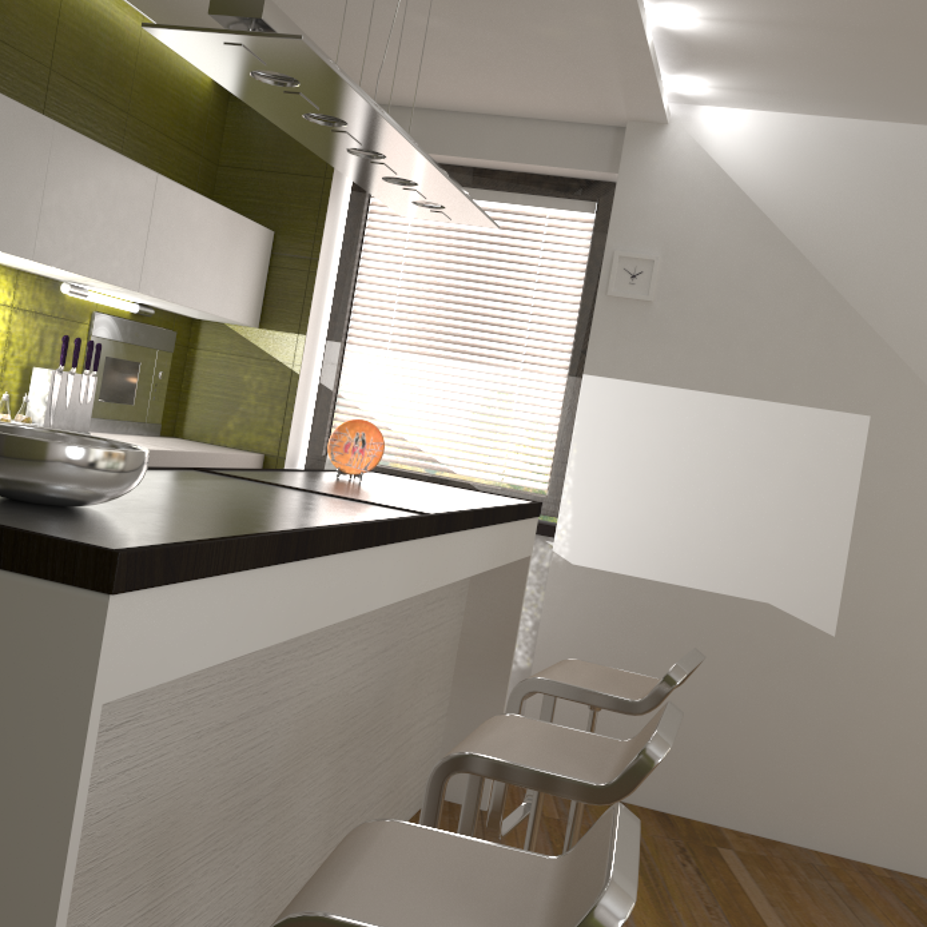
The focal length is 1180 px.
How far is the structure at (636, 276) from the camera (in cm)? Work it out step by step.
Opposite edges: (610, 272), (655, 279)
True size: about 17.8 cm
Size in pixels = sqrt((655 - 610)^2 + (279 - 272)^2) = 46 px
Depth = focal length * true size / size in pixels = 1180 * 17.8 / 46 = 456.6 cm
